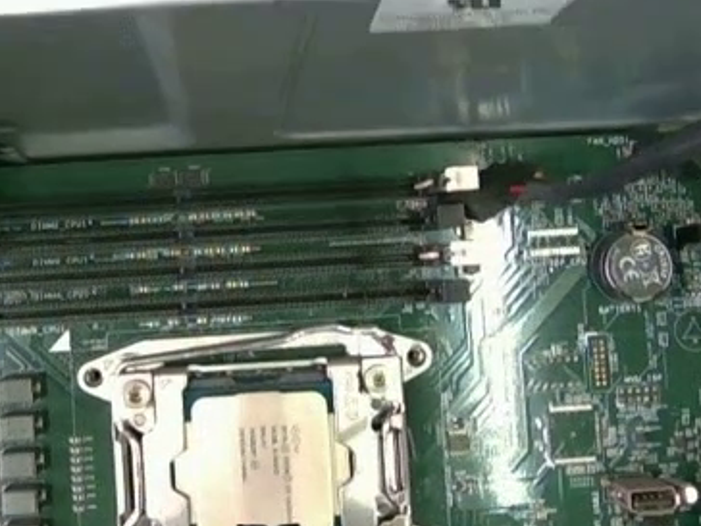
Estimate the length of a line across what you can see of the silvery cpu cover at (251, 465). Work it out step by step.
True span ~ 8.3 cm
Endpoints: (115, 477), (407, 453)
Apparent span = sqrt((407 - 115)**2 + (477 - 453)**2) = 293 px
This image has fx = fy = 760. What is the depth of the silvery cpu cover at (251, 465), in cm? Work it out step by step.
Depth = focal length * true span / apparent span = 760 * 8.3 / 293 = 21.5 cm
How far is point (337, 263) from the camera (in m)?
0.222
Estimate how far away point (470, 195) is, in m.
0.208
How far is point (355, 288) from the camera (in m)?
0.222
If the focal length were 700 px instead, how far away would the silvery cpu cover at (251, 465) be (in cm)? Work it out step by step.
Depth = focal length * true span / apparent span = 700 * 8.3 / 293 = 19.8 cm
